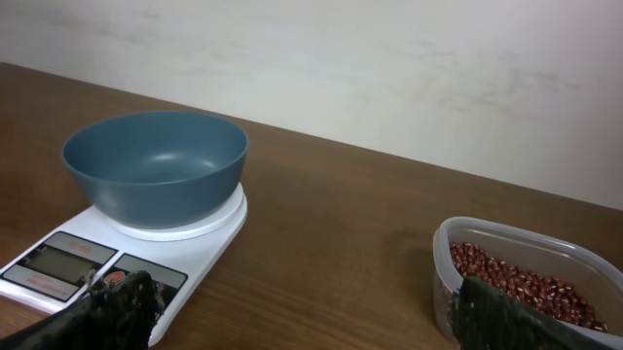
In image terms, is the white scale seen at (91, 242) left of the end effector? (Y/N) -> Y.
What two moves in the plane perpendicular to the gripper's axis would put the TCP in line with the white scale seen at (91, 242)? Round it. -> Left: 20 centimeters / down: 11 centimeters.
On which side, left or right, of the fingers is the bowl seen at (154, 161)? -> Left.
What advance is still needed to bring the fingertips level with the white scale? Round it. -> 17 centimeters.
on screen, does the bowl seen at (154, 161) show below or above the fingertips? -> Above.
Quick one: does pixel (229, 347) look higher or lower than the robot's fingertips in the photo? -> Lower.
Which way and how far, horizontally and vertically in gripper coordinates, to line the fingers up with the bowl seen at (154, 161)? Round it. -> Left: 19 centimeters / down: 7 centimeters.
